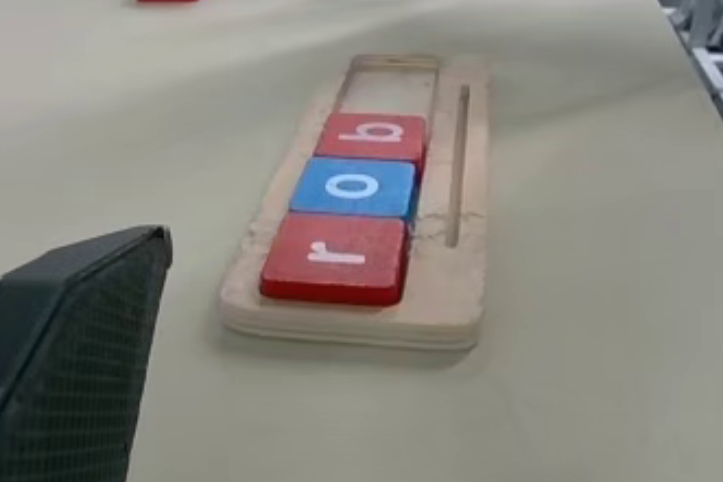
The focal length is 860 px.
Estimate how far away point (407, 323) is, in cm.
18.8
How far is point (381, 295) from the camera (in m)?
0.19
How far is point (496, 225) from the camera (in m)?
0.24
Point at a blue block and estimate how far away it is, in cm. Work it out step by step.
Position in the image: (335, 186)
Opposite edges: (299, 185), (416, 191)
Size in pixels = sqrt((416 - 299)^2 + (191 - 185)^2) = 117 px
Physical size ≈ 3.2 cm
Depth = focal length * physical size / size in pixels = 860 * 3.2 / 117 = 23.5 cm
